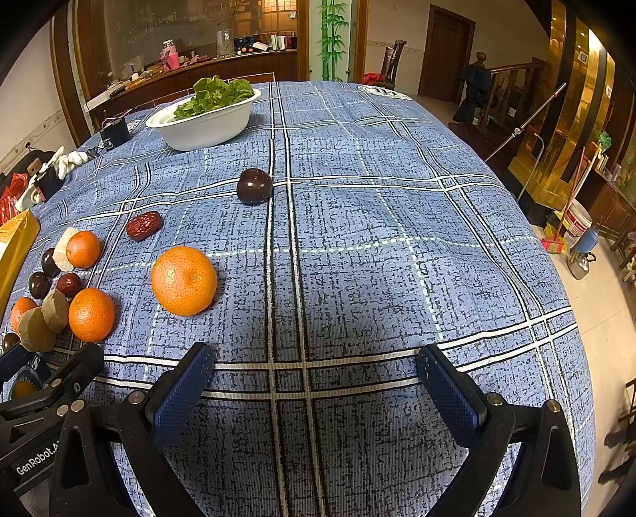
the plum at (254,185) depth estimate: 16.9 centimetres
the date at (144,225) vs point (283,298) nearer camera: Point (283,298)
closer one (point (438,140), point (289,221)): Point (289,221)
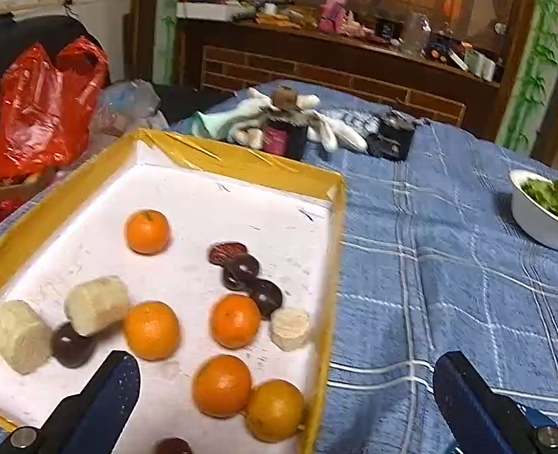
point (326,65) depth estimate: 122.3 centimetres
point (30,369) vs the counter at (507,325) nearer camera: Point (30,369)
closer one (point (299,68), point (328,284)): Point (328,284)
